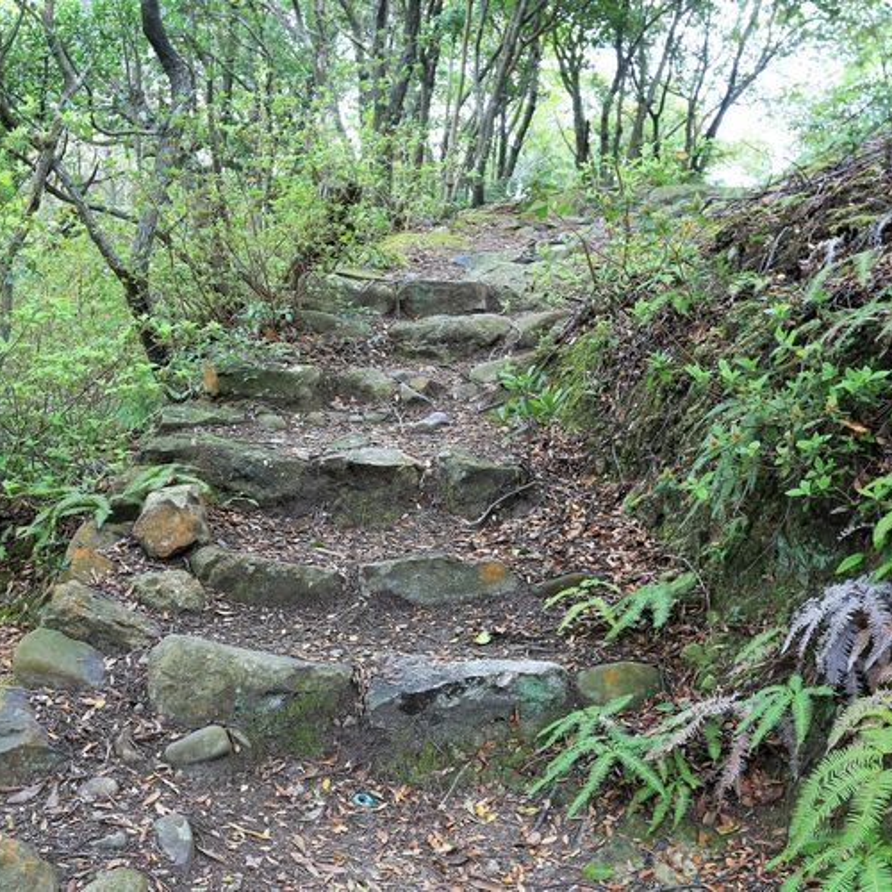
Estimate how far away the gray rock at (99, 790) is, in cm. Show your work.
Opposite edges: (78, 790), (119, 786)
Physical span ≈ 15.8 cm
Span in pixels = sqrt((119 - 78)^2 + (790 - 786)^2) = 41 px
Focal length ≈ 820 px
Distance = focal length * physical span / span in pixels = 820 * 15.8 / 41 = 316.0 cm
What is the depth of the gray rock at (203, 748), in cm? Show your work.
Opposite edges: (163, 759), (231, 736)
Physical span ≈ 30.2 cm
Span in pixels = sqrt((231 - 163)^2 + (759 - 736)^2) = 72 px
Distance = focal length * physical span / span in pixels = 820 * 30.2 / 72 = 343.9 cm
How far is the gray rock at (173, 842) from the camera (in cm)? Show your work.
Opposite edges: (173, 812), (173, 865)
Physical span ≈ 19.4 cm
Span in pixels = 865 - 812 = 53 px
Distance = focal length * physical span / span in pixels = 820 * 19.4 / 53 = 300.2 cm
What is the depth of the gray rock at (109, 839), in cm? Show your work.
Opposite edges: (94, 849), (128, 834)
Physical span ≈ 13.3 cm
Span in pixels = sqrt((128 - 94)^2 + (849 - 834)^2) = 37 px
Distance = focal length * physical span / span in pixels = 820 * 13.3 / 37 = 294.8 cm
